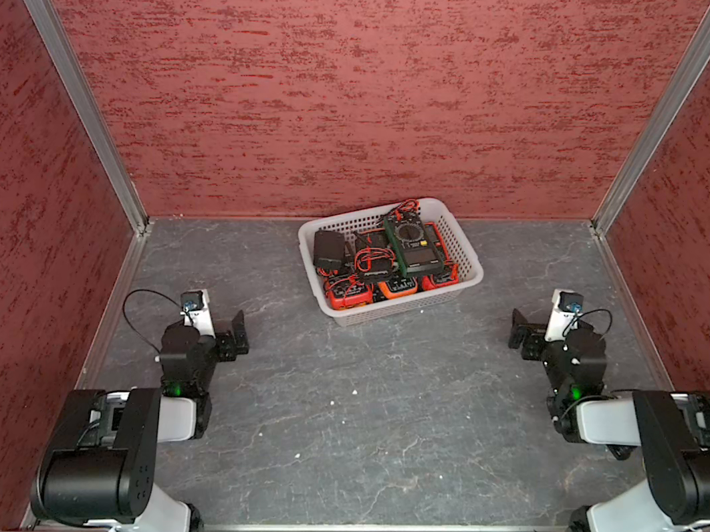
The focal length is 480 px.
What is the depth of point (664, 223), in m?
1.038
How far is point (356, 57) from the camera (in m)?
0.931
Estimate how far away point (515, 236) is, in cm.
121.6
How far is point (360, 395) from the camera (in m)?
0.937
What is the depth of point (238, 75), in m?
0.964
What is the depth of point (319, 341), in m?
1.018
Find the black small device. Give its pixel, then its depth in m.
(327, 248), 1.061 m
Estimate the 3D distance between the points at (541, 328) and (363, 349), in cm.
34.9
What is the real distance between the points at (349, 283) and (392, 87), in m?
0.407
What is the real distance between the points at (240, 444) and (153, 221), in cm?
64.8
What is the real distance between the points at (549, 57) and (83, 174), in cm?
97.3
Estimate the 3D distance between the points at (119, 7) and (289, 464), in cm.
87.1
